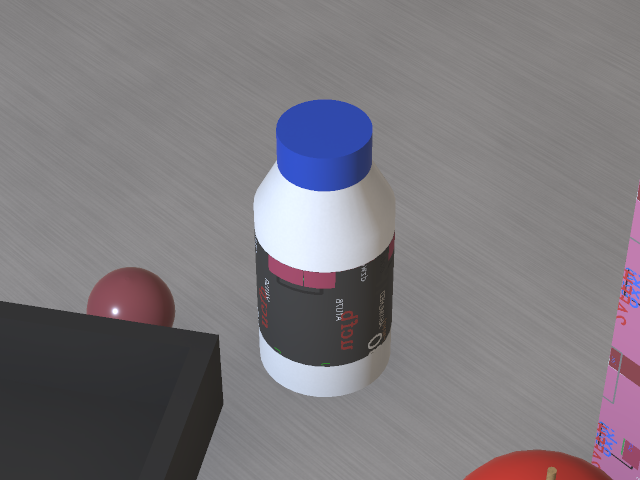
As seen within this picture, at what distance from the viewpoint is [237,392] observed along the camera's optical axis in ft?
1.749

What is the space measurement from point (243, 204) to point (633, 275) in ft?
0.718

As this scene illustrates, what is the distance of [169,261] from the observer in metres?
0.583

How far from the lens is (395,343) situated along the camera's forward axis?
0.550 m

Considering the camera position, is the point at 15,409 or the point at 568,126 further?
the point at 568,126

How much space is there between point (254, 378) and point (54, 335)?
71 millimetres

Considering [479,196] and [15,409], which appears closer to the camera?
[15,409]

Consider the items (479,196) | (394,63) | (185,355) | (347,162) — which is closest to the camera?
(347,162)

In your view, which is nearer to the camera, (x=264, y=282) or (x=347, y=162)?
(x=347, y=162)

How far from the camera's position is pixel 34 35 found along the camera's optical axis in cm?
69.4

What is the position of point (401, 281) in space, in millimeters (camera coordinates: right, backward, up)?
(30, -574, -15)

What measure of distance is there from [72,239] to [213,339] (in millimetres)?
110

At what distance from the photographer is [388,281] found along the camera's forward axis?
0.514 m

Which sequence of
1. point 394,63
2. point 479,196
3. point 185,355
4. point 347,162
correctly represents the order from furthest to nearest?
point 394,63 → point 479,196 → point 185,355 → point 347,162

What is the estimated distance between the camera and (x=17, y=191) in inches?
24.16

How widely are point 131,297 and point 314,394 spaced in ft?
0.231

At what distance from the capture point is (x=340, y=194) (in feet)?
1.583

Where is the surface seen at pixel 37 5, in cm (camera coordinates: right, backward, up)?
(-12.9, -71.2, 10.7)

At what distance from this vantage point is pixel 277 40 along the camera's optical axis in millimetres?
690

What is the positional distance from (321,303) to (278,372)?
42 mm

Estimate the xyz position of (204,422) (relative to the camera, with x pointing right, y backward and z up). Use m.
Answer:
(-0.037, -0.504, -0.059)

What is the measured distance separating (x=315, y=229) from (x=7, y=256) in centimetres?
15.4

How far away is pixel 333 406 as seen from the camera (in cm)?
52.8
